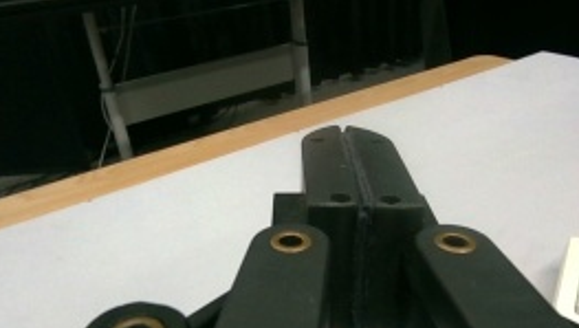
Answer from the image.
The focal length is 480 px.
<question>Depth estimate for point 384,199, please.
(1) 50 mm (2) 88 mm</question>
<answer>(2) 88 mm</answer>
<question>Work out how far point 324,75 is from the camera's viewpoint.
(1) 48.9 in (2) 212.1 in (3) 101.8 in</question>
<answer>(3) 101.8 in</answer>
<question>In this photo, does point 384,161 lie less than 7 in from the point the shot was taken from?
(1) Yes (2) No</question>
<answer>(1) Yes</answer>
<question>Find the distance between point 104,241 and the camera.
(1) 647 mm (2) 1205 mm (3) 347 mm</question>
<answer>(3) 347 mm</answer>
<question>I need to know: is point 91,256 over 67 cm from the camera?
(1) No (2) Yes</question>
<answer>(1) No</answer>
